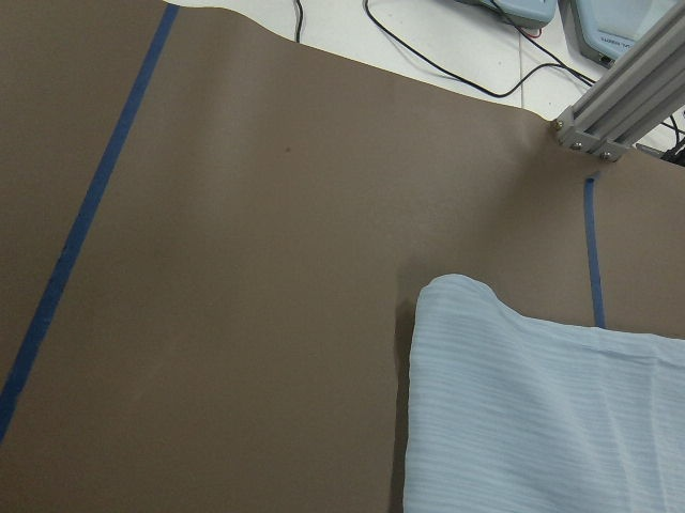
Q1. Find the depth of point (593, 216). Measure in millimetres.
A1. 451 mm

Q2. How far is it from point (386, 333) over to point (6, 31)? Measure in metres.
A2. 0.356 m

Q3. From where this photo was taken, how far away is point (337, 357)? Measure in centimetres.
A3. 33.3 cm

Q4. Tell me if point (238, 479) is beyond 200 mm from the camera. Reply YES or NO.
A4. YES

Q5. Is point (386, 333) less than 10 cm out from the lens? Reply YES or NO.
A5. NO

